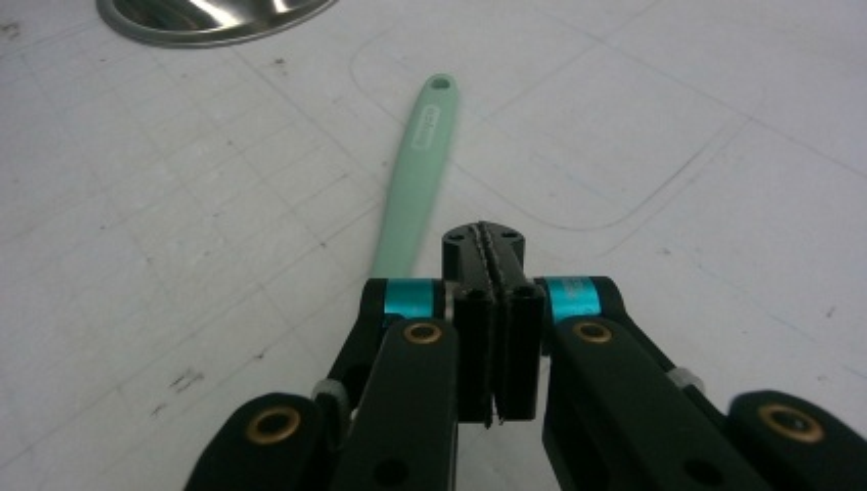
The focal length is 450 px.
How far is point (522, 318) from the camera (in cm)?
7.2
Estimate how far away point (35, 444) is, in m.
0.12
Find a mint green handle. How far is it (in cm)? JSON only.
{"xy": [422, 154], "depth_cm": 16.4}
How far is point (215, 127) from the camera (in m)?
0.18
